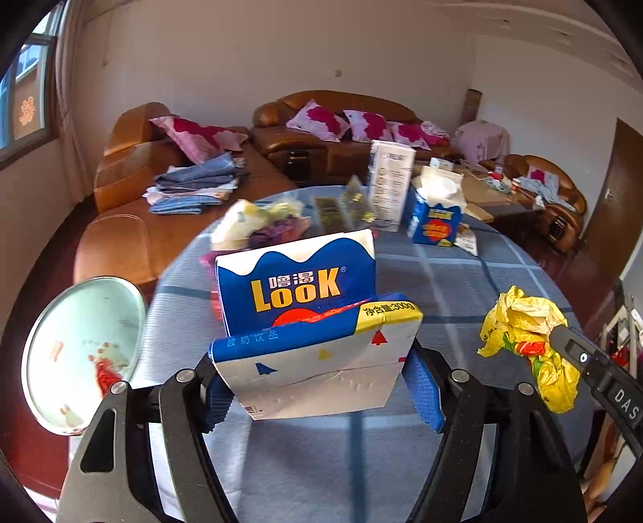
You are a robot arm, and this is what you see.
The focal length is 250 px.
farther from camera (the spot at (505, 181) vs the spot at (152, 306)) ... the spot at (505, 181)
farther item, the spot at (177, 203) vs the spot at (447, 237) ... the spot at (177, 203)
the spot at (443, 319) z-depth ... 24.1 cm
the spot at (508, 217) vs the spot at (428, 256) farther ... the spot at (508, 217)
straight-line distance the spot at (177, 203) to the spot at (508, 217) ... 156.5 cm
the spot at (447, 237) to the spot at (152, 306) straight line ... 40.4 cm
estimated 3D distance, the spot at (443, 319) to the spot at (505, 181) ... 194.9 cm
